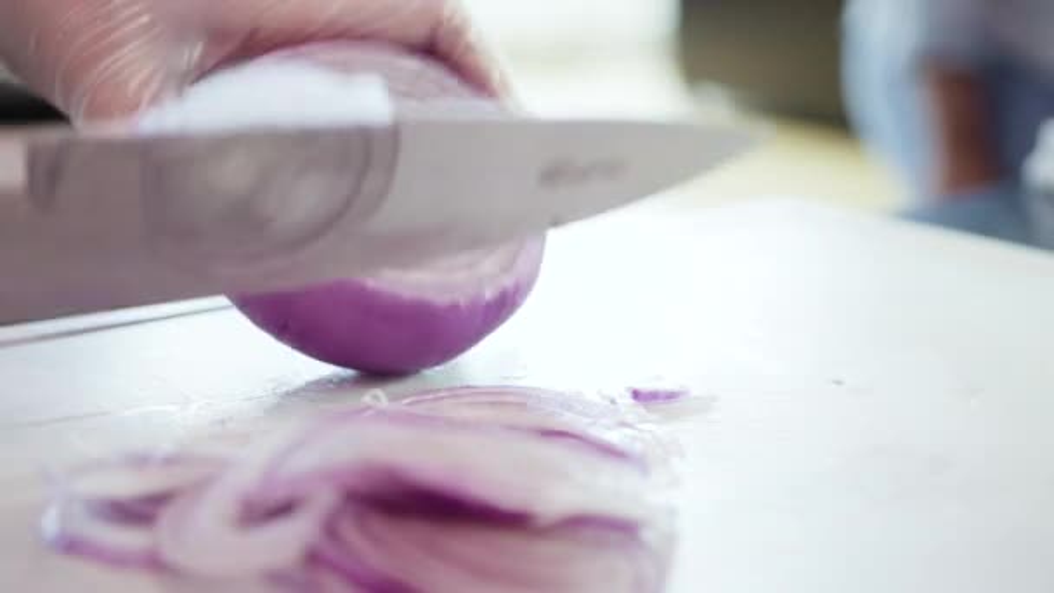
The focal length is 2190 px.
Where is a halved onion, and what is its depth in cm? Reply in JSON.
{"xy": [392, 295], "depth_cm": 48.9}
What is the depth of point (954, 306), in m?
0.59
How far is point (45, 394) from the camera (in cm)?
51.1
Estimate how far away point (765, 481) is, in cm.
45.8
